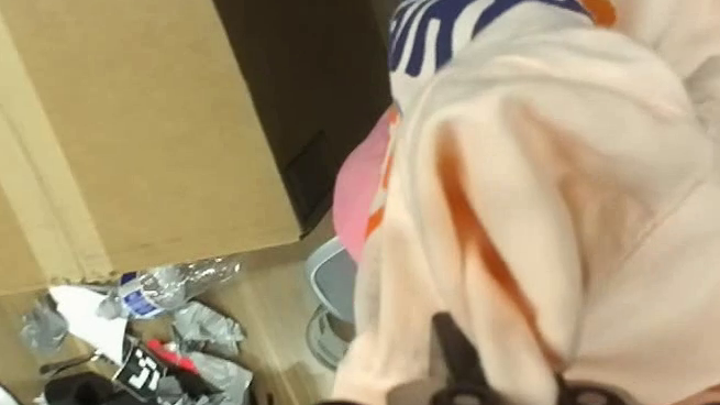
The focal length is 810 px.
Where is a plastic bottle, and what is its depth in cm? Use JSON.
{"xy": [155, 289], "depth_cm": 90.0}
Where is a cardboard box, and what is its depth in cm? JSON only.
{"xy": [77, 40], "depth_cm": 50.0}
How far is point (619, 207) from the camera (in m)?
0.152
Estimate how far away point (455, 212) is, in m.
0.150
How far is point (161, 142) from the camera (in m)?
0.516
